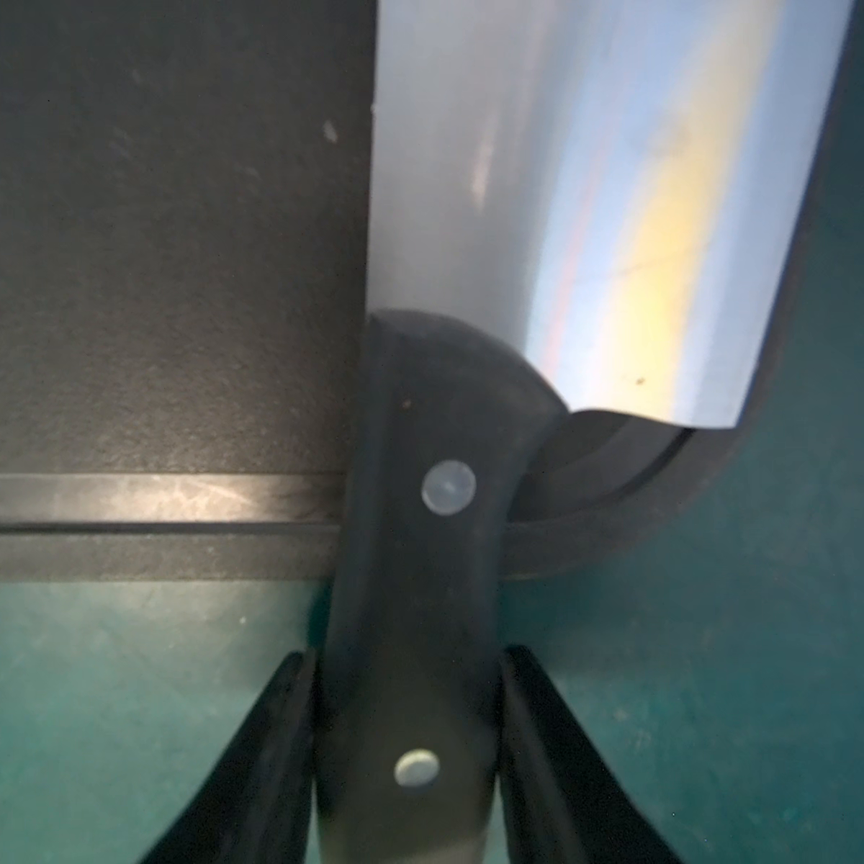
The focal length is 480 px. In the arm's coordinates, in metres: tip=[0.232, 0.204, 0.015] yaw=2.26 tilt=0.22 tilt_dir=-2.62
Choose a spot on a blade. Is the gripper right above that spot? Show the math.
Blade: pixel (635, 271)
Spot straight below the gripper: (414, 703)
Offset right in the image ≈ 0.031 m
Offset up in the image ≈ 0.075 m
Image right, in the arm's axes = (cos(yaw), sin(yaw)) = (cos(2.26), sin(2.26)) = (-0.636, 0.772)
Image up, in the arm's axes = (-sin(yaw), cos(yaw)) = (-0.772, -0.636)
Move = offset right * image right + offset up * image up = 0.031 * (-0.636, 0.772) + 0.075 * (-0.772, -0.636) = (-0.078, -0.024) m
Goal = tip + move = (0.232, 0.204) + (-0.078, -0.024) = (0.154, 0.180) m
Distance to move = sqrt((-0.078)^2 + (-0.024)^2) = 0.082 m
Lined up (within 0.02 m)? 0.082 >= 0.02, so no
